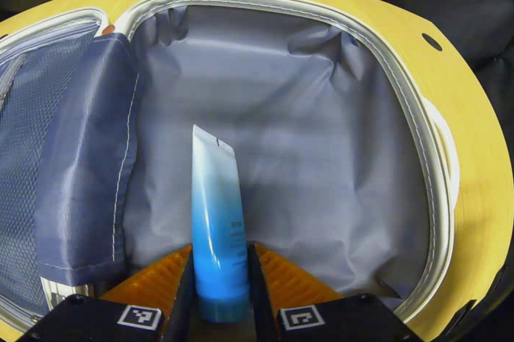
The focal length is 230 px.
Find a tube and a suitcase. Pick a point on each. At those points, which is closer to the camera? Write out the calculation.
Tube: pixel (216, 214), depth ≈ 11.1 cm
Suitcase: pixel (274, 128), depth ≈ 16.3 cm
Depths: 11.1 < 16.3
Answer: tube
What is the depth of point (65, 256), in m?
0.066
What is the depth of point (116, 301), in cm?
6.8
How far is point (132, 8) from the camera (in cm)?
11.7
